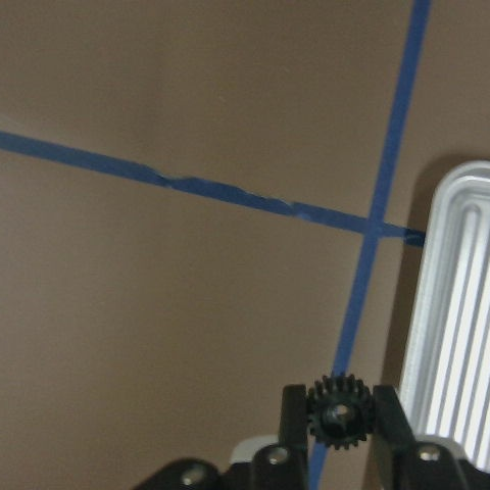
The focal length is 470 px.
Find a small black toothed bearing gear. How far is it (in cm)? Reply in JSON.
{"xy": [341, 407], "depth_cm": 14.9}
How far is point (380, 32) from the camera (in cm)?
26.9
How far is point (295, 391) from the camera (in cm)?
15.2
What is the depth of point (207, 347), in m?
0.29
